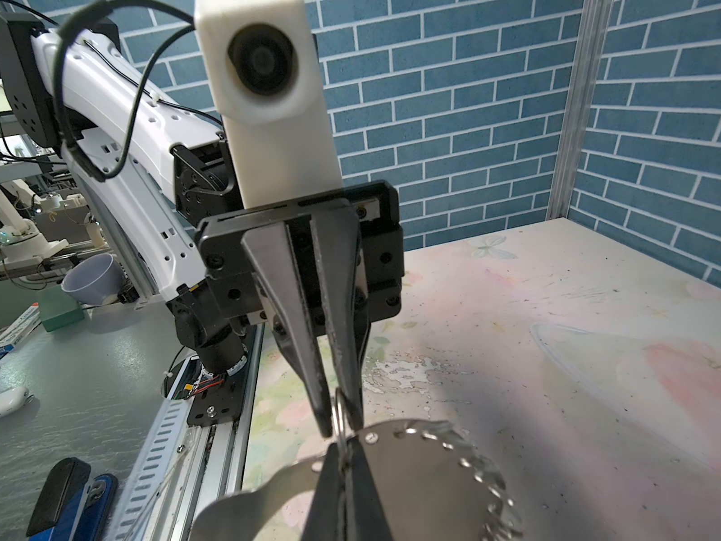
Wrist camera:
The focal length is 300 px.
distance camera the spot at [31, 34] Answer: About 27.1 cm.
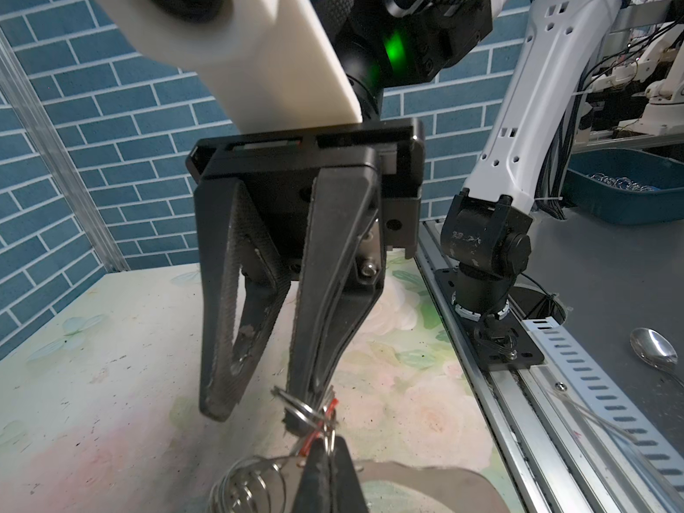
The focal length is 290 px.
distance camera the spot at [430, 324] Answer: About 40.3 cm.
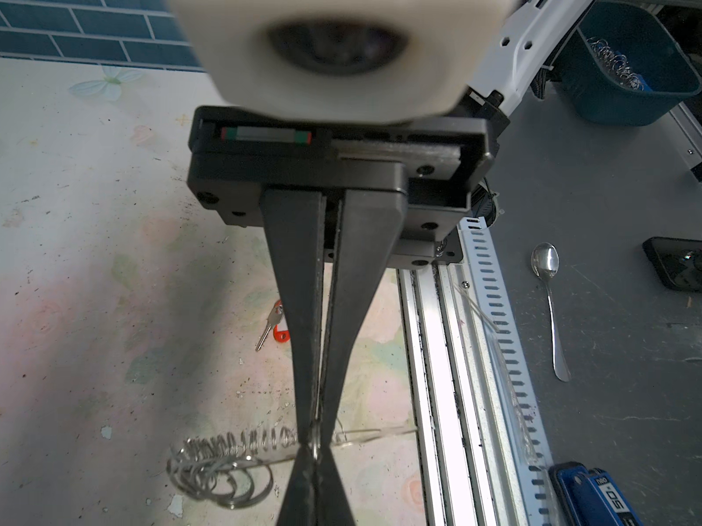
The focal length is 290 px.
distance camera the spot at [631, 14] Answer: About 65.5 cm.
